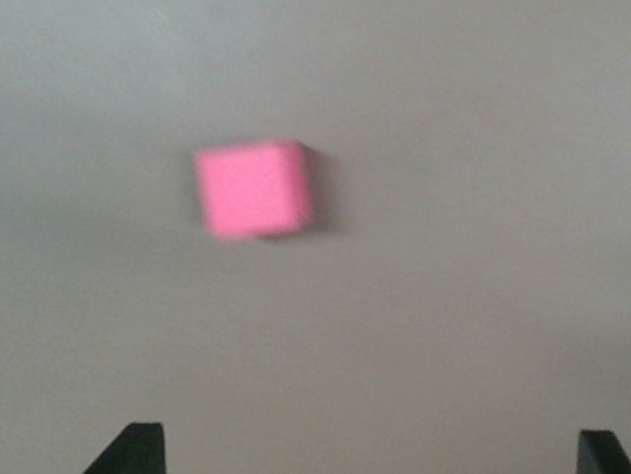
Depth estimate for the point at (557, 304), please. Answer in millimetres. 527 mm.
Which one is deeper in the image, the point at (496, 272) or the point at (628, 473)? The point at (496, 272).
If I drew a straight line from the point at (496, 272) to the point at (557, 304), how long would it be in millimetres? 54 mm.
